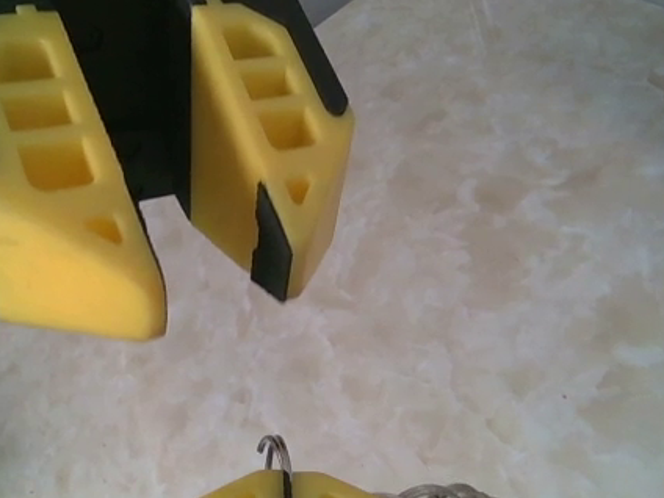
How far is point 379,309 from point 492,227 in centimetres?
9.9

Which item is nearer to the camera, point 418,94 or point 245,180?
point 245,180

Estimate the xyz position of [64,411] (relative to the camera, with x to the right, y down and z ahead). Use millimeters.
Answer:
(-231, 140, 510)

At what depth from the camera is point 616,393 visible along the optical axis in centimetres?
35.0

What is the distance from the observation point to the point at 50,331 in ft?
1.904

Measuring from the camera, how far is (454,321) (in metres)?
0.416

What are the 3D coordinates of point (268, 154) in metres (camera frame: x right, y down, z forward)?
(-0.012, -0.018, 0.117)

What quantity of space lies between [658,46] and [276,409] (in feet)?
1.294

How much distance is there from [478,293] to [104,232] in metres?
0.351

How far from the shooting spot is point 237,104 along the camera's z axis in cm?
12.1

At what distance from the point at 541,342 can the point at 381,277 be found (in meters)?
0.125

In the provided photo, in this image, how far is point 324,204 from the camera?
0.382 ft

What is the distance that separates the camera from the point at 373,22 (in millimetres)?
663

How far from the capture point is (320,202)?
0.115m

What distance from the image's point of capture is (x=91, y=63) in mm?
147

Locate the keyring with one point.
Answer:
(276, 451)

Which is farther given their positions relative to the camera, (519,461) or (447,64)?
(447,64)

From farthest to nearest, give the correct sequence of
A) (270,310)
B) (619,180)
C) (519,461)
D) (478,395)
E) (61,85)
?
(270,310), (619,180), (478,395), (519,461), (61,85)
